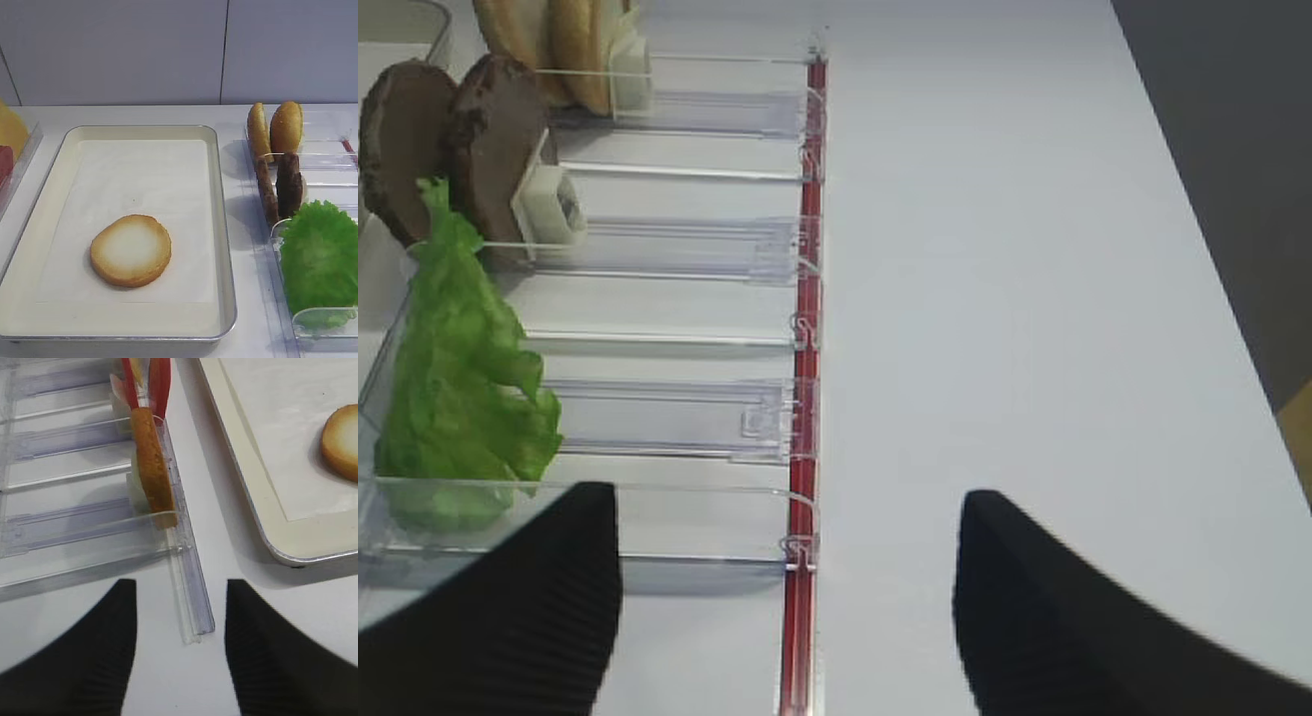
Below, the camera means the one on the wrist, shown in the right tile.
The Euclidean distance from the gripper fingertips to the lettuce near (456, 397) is 19.4 cm.
